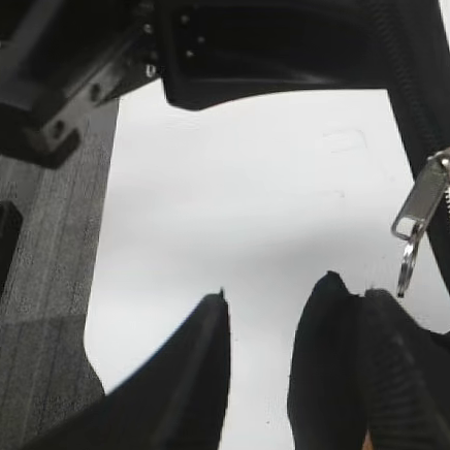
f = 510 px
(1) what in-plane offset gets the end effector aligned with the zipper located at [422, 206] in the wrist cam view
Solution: right 3.7 cm, then up 1.9 cm
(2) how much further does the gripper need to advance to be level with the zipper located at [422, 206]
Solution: 3.3 cm
